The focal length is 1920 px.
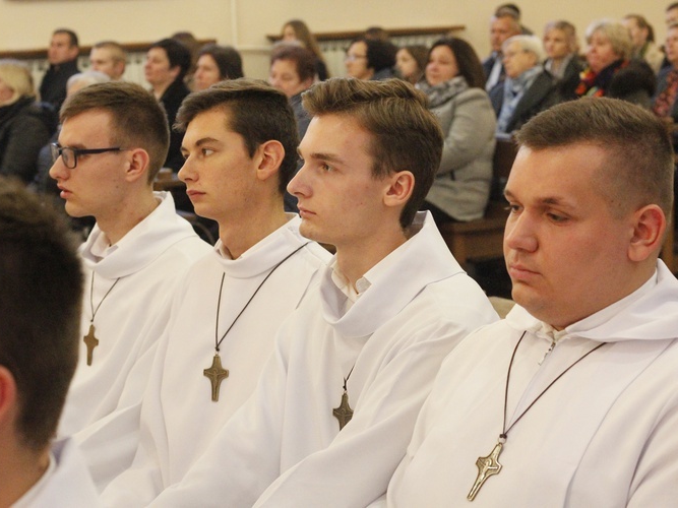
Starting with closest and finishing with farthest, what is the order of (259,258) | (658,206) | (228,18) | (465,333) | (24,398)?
(24,398) → (658,206) → (465,333) → (259,258) → (228,18)

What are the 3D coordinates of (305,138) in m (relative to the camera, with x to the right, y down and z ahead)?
(-0.09, -0.31, 5.17)

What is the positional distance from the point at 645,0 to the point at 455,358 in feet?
65.5

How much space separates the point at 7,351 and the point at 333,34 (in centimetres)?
1962

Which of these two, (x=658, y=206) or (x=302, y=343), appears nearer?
(x=658, y=206)

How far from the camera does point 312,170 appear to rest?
5036mm

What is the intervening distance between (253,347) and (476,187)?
255 inches

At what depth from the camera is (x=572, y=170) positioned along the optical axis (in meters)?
3.76

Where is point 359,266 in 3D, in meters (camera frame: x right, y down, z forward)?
(0.05, 0.03, 4.95)

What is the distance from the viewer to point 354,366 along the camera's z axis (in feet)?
15.7

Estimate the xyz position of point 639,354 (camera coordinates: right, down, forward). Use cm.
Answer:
(57, 19, 364)

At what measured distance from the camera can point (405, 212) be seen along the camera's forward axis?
5.04 meters

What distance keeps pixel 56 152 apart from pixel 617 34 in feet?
26.4

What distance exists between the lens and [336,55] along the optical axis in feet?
72.0

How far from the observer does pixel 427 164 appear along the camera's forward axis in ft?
16.9

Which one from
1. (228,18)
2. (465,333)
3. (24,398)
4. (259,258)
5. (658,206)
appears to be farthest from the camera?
(228,18)

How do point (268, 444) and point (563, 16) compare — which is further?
point (563, 16)

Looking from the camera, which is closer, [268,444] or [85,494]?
[85,494]

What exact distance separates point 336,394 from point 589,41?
401 inches

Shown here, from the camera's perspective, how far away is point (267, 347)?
5.73 meters

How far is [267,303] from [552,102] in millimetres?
8597

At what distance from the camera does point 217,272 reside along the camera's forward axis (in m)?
6.13

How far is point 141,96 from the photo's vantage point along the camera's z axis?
7.13m
